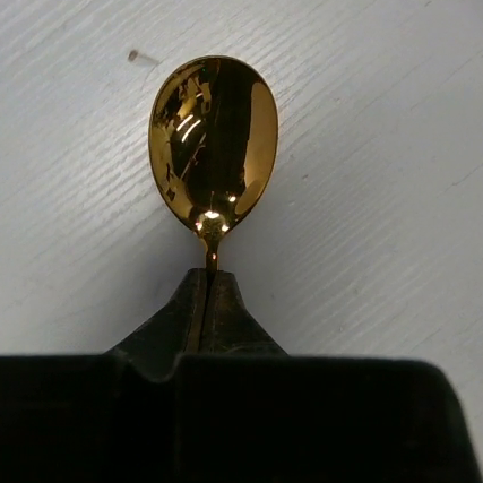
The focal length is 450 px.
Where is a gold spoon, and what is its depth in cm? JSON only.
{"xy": [213, 120], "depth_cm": 13.0}
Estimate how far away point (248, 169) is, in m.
0.13
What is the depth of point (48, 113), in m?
0.14
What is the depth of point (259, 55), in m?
0.14
